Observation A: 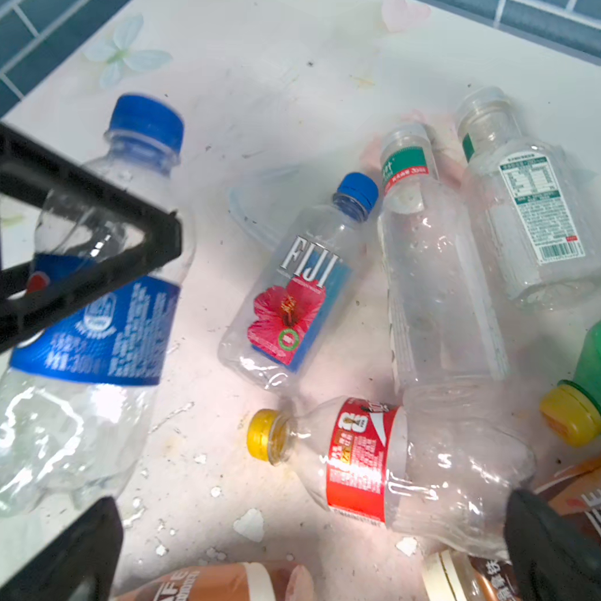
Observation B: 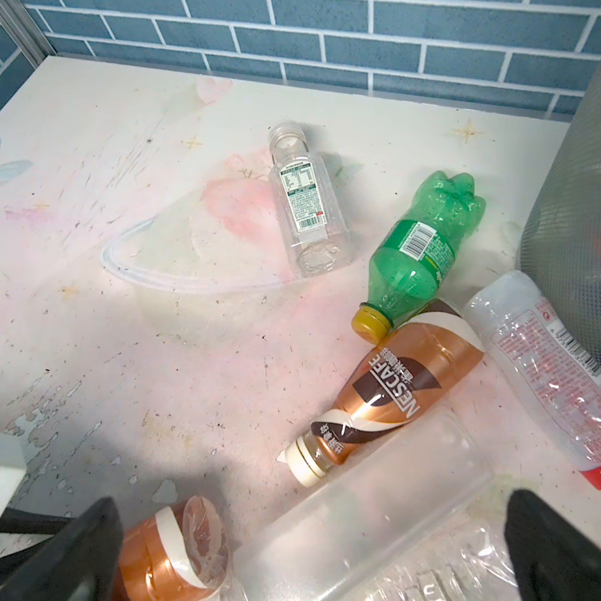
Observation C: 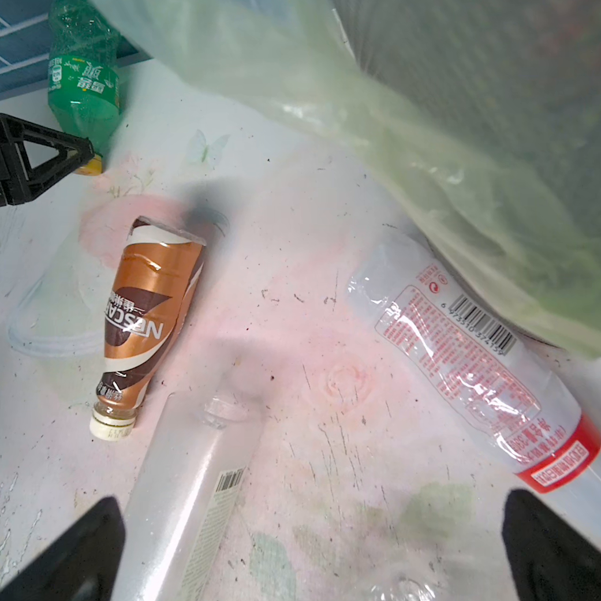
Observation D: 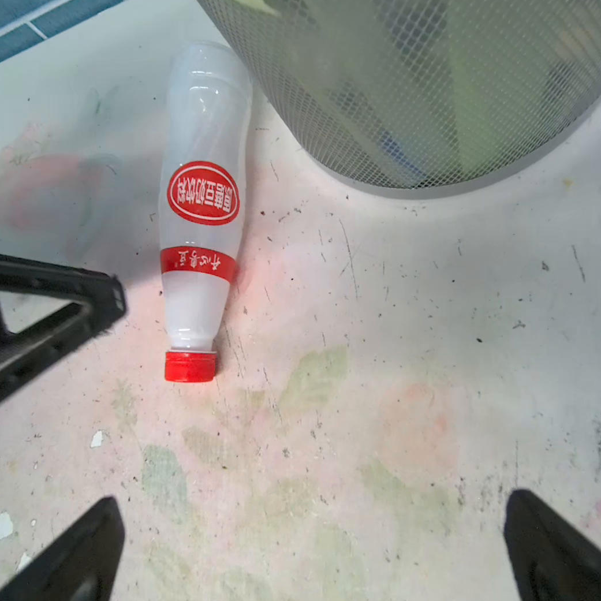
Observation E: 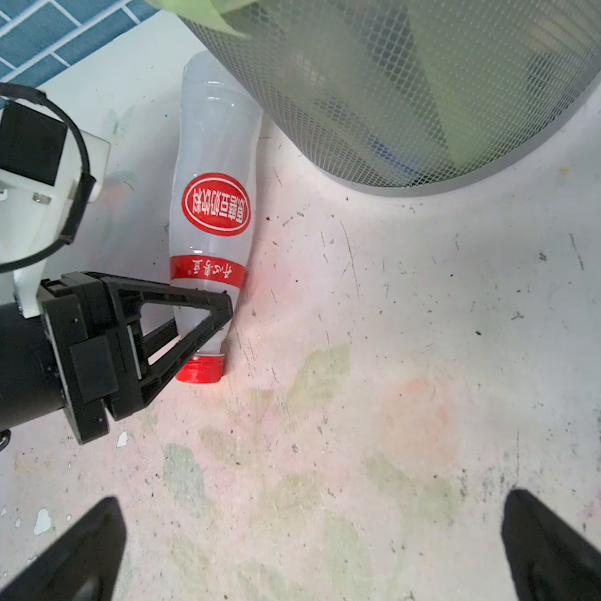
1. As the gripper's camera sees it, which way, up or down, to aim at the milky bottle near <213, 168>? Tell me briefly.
Should be up.
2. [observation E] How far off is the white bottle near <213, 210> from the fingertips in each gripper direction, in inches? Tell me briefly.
I'd say 2.2 inches to the left, 0.8 inches up and 7.0 inches forward.
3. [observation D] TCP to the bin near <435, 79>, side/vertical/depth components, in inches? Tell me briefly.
Travel 2.0 inches to the right, 3.5 inches up and 4.2 inches forward.
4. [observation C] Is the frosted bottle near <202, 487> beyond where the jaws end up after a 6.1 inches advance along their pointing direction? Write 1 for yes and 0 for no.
0
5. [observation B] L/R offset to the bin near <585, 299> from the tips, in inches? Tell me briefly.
My estimate is 7.6 inches to the right.
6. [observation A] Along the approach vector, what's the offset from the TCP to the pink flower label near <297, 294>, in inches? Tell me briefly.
6.5 inches more.
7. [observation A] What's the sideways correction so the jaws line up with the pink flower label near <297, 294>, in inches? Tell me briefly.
Should be 0.2 inches to the left.
